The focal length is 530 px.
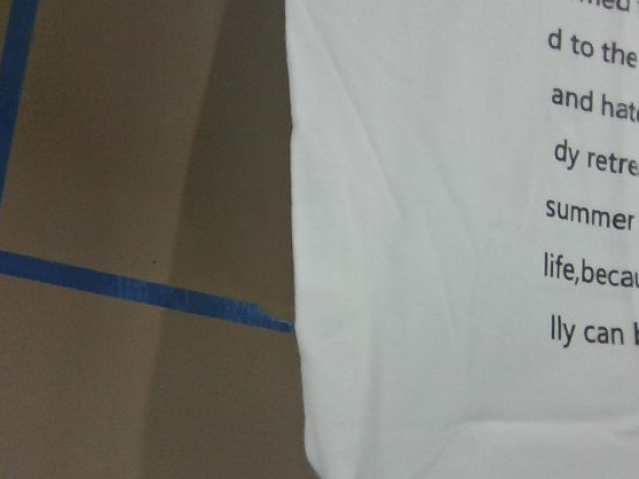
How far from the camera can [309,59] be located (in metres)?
0.190

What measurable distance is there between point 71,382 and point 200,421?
5.6cm

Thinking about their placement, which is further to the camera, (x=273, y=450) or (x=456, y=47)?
(x=273, y=450)

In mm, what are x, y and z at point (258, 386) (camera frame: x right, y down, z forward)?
(-27, 64, 231)

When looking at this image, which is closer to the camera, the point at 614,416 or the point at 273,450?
the point at 614,416

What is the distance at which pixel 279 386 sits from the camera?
23.3cm

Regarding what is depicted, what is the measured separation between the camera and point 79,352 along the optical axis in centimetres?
21.9

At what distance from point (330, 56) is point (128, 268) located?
121 mm

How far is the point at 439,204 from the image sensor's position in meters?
0.197

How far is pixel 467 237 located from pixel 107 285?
14.8 centimetres

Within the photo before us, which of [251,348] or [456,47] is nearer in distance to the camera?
[456,47]

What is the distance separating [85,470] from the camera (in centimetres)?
22.1

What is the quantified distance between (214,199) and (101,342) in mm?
76

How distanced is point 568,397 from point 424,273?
7.6 centimetres

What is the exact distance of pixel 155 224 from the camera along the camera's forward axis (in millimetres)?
226

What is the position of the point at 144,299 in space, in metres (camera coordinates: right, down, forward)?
(-0.074, 0.026, 0.224)

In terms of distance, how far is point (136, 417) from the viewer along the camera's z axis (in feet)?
0.731

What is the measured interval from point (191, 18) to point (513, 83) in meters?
0.132

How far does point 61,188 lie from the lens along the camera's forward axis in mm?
221

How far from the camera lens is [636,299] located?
0.705 ft

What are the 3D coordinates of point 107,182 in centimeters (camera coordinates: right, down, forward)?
(-9.0, -2.4, 22.2)
